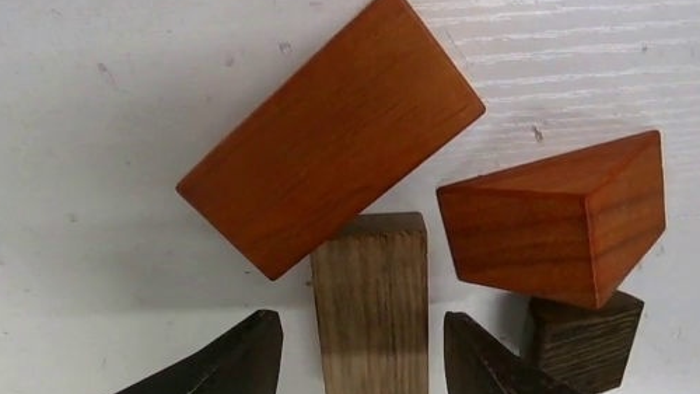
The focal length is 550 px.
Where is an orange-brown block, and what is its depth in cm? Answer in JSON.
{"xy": [559, 226], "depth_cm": 12.3}
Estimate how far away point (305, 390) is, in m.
0.172
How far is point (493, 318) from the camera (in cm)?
16.3
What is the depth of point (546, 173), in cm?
13.2
